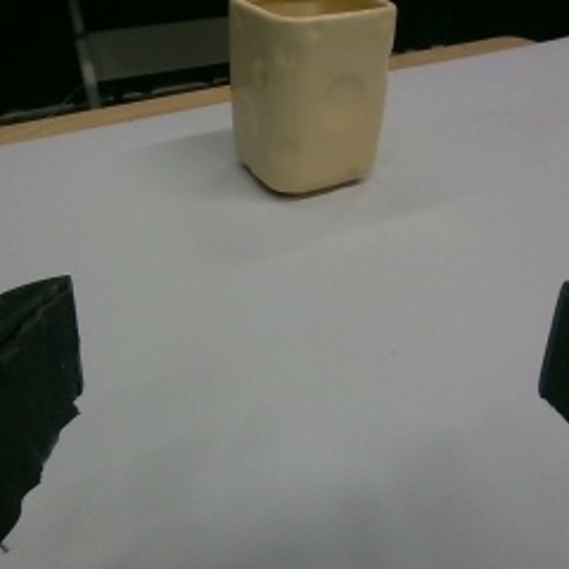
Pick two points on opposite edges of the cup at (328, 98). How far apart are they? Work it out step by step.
Real size ≈ 10.0 cm
Opposite edges: (231, 98), (385, 98)
Size in pixels = 385 − 231 = 154 px
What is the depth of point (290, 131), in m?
0.310
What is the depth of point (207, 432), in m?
0.205
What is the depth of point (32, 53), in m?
1.878
